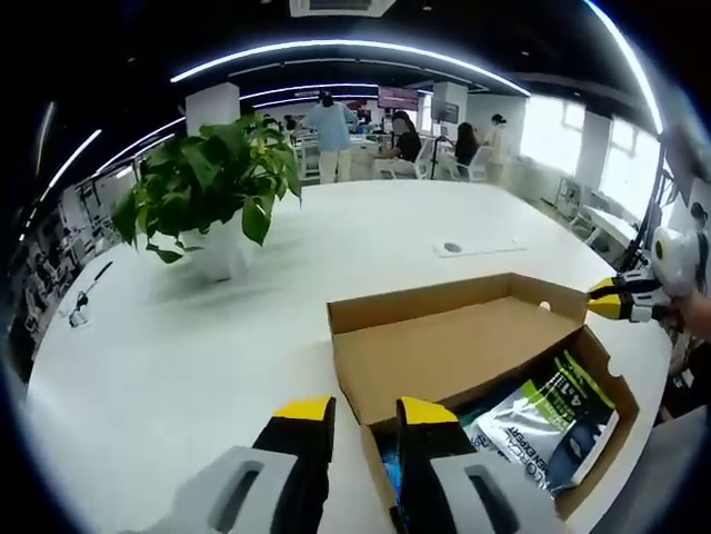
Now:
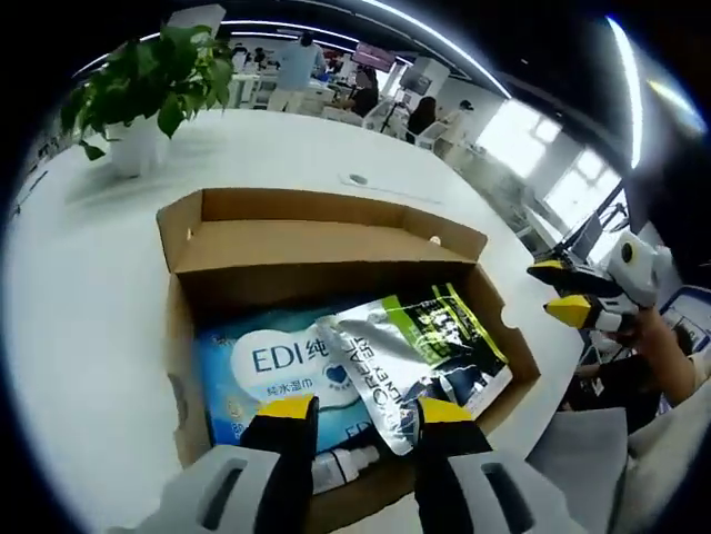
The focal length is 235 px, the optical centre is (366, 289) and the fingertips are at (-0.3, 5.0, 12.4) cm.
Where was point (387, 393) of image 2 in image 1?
[536, 464]
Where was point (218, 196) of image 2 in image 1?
[344, 309]
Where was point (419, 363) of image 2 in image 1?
[555, 433]
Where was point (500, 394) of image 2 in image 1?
[610, 437]
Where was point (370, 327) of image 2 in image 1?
[517, 415]
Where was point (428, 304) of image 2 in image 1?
[554, 378]
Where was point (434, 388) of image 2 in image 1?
[566, 449]
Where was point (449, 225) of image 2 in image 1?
[554, 289]
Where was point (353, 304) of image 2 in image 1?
[502, 397]
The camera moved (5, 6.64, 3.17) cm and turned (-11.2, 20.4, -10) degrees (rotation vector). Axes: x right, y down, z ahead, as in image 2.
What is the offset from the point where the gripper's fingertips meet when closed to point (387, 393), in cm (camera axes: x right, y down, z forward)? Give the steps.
In image 1: (536, 464)
Lens distortion: too large to triangulate
Estimated depth ~ 14.9 cm
Right of the camera ~ 1.5 cm
Down from the camera ~ 7.1 cm
Offset = (right, down, depth) - fingertips = (1.5, 7.1, 14.9) - (-0.3, 5.0, 12.4) = (1.8, 2.1, 2.5) cm
Would the fingertips close on that exact spot? no
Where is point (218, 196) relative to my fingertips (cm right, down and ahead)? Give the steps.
In image 1: (344, 309)
Lens distortion: too large to triangulate
Estimated depth ~ 21.2 cm
Right of the camera ~ -16.9 cm
Down from the camera ~ -10.6 cm
Offset = (right, down, depth) - fingertips = (-16.9, -10.6, 21.2) - (-0.3, 5.0, 12.4) = (-16.6, -15.6, 8.8) cm
Would the fingertips close on that exact spot? no
